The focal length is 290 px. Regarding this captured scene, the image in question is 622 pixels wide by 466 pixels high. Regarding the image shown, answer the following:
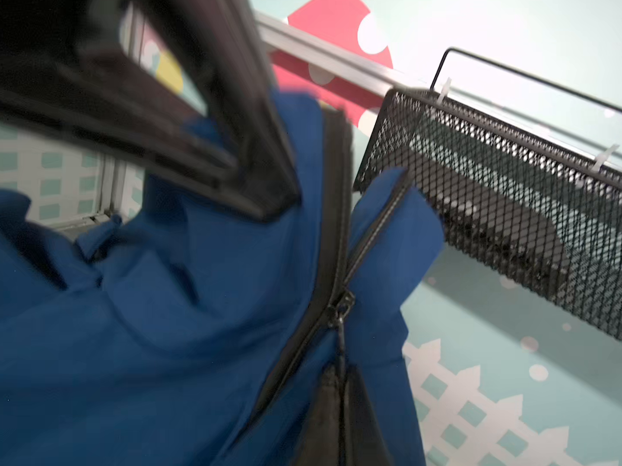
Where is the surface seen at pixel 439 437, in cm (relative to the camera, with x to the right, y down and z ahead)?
(20.6, 30.2, 44.7)

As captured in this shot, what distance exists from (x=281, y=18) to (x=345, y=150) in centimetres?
45.2

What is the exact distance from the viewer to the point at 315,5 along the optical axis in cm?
40.0

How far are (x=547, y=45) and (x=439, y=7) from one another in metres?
0.13

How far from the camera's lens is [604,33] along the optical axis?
0.874 feet

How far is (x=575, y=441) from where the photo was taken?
0.36 m

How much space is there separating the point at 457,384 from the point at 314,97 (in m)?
0.48

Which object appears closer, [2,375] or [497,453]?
[2,375]

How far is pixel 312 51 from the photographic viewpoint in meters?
0.38

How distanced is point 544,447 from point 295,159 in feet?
1.76

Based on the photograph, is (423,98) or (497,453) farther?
(497,453)

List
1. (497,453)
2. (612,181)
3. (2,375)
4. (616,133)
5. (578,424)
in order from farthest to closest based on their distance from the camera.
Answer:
(497,453) > (578,424) > (616,133) > (612,181) > (2,375)

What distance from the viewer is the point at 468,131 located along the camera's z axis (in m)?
0.19

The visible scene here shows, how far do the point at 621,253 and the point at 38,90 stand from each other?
0.28 m

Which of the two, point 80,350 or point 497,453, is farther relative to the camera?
point 497,453

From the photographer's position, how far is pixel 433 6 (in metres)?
0.34

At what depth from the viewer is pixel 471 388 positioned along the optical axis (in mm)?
409

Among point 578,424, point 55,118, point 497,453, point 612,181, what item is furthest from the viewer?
point 497,453

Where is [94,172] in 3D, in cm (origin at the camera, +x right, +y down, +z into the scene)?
(-44.2, -11.8, 65.0)

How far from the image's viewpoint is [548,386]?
0.36 meters

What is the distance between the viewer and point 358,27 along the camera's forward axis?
0.38 m

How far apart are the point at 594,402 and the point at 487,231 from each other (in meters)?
0.33

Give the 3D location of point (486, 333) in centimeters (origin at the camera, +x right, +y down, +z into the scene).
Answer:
(24.7, 13.2, 38.4)
